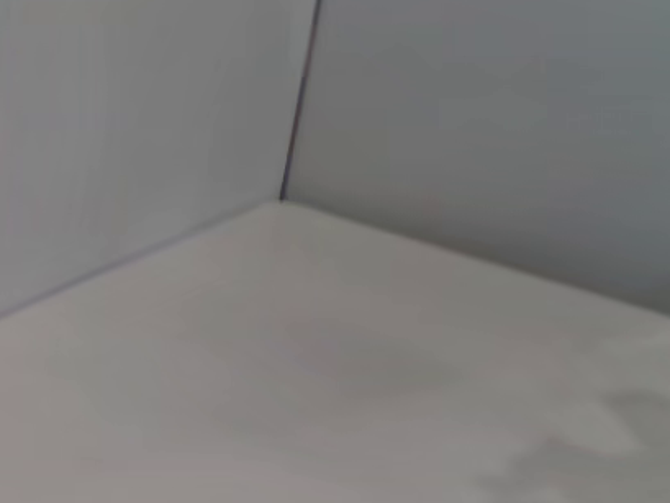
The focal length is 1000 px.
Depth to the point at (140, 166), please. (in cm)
Depth: 64.5 centimetres.
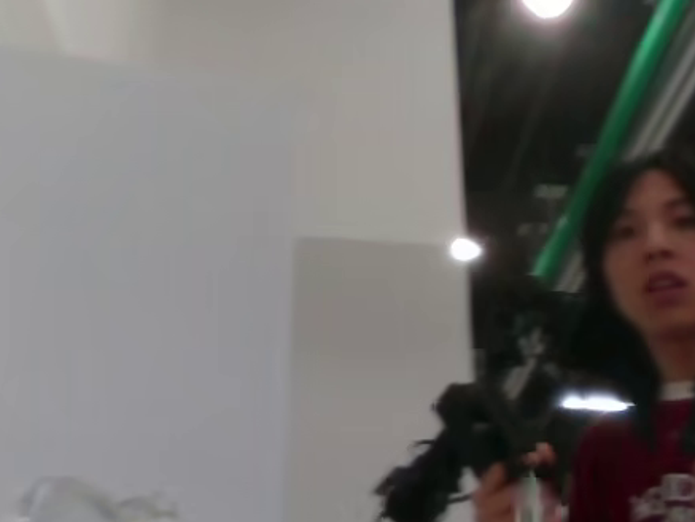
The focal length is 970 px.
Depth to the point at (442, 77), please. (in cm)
Depth: 239.4 centimetres.
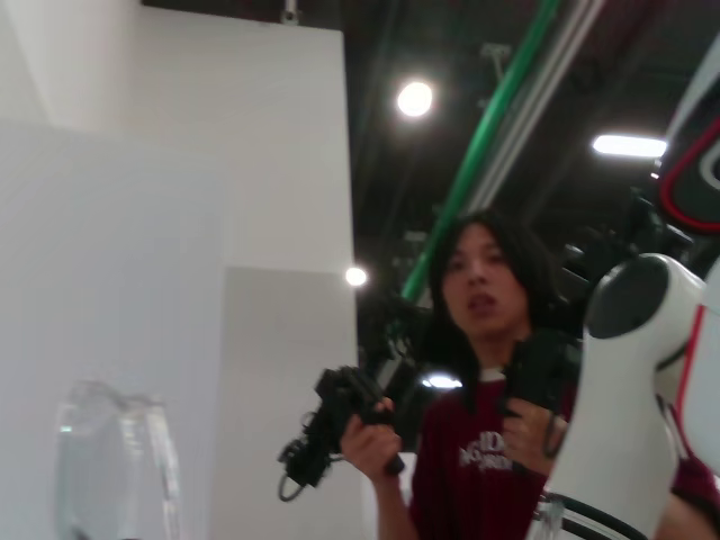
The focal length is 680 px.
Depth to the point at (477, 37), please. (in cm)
Depth: 393.3 centimetres.
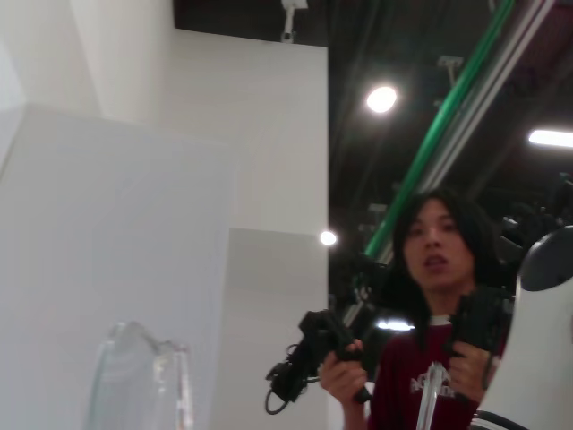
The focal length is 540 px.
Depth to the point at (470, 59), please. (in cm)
Depth: 339.5 centimetres.
